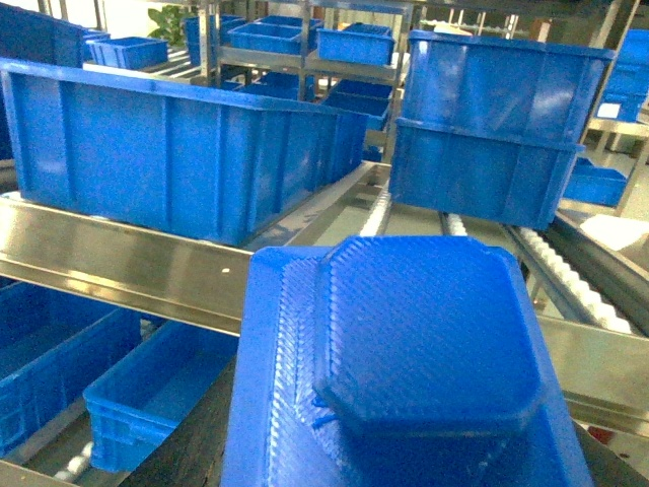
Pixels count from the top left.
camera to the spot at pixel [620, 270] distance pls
approx. 57.9 cm
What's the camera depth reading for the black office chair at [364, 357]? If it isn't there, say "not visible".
not visible
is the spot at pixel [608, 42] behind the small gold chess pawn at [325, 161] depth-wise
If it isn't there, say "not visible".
not visible
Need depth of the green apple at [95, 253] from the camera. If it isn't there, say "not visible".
not visible
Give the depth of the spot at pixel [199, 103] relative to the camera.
approx. 43.3 cm
